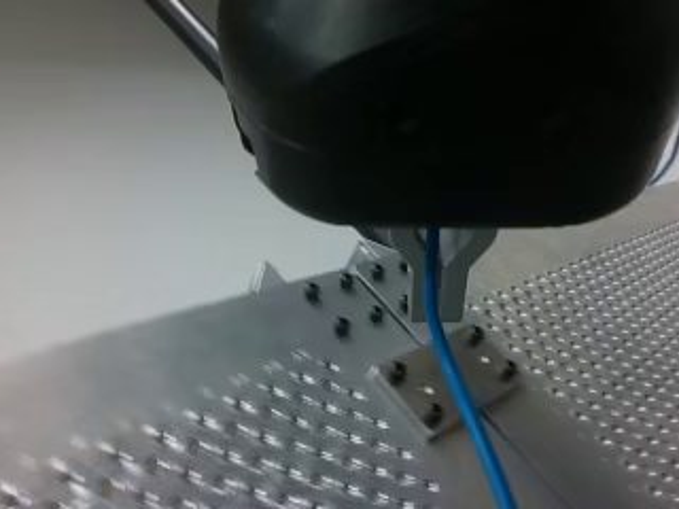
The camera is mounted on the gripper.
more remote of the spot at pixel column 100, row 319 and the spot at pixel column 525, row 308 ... The spot at pixel column 525, row 308.
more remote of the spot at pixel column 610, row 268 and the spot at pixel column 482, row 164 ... The spot at pixel column 610, row 268.
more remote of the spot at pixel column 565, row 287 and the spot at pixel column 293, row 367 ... The spot at pixel column 565, row 287.
